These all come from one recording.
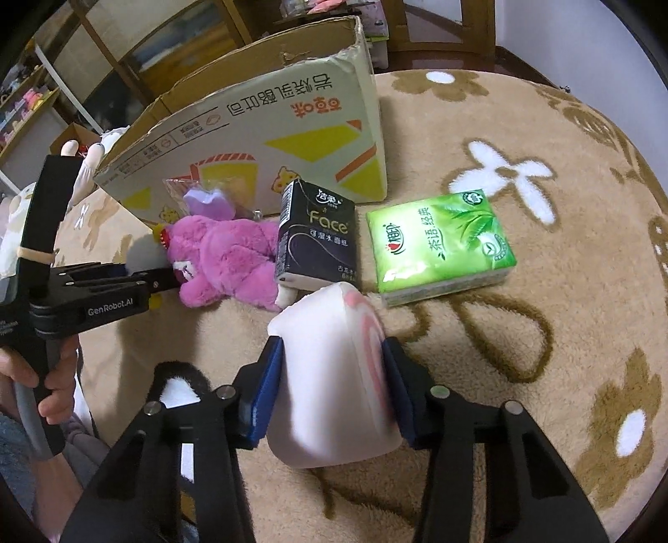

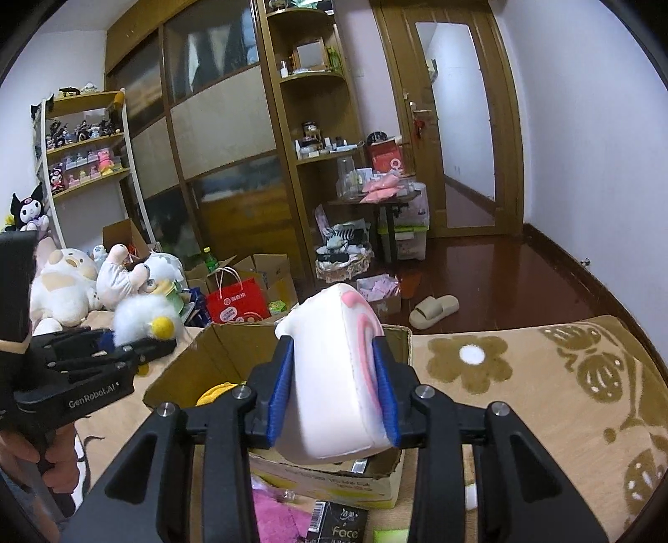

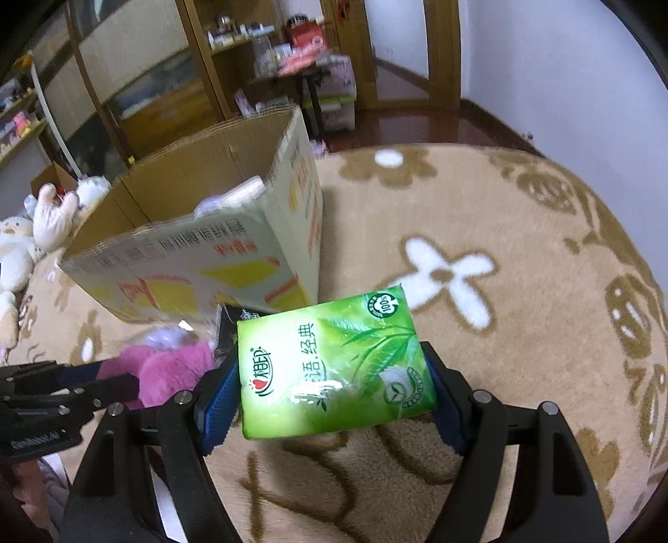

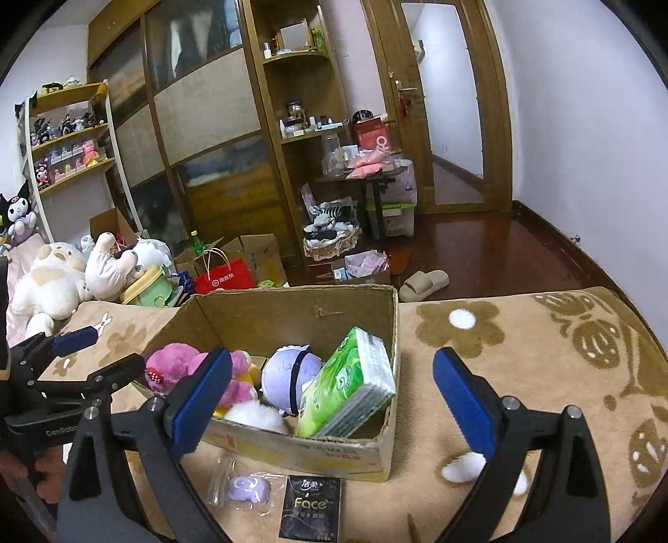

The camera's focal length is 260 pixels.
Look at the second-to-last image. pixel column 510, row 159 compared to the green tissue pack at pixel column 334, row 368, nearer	The green tissue pack at pixel column 334, row 368.
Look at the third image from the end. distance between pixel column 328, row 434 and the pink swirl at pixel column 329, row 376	23mm.
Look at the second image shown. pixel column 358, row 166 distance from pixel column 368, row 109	551mm.
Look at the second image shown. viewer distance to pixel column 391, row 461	205mm.
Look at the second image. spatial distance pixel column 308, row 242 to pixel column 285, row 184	322mm.
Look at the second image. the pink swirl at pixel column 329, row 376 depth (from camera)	94mm.
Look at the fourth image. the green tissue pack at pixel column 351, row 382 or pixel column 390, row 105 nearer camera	The green tissue pack at pixel column 351, row 382.
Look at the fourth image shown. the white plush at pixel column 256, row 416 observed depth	206mm.
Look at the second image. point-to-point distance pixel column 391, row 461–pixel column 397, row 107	1804mm.
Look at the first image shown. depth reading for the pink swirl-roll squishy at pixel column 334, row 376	89mm.
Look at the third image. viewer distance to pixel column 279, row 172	123mm.
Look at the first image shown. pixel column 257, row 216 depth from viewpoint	201mm.
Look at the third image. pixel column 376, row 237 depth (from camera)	224mm.
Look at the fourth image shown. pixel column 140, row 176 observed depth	1257mm.
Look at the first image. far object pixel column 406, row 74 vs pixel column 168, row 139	Pixel column 406, row 74.
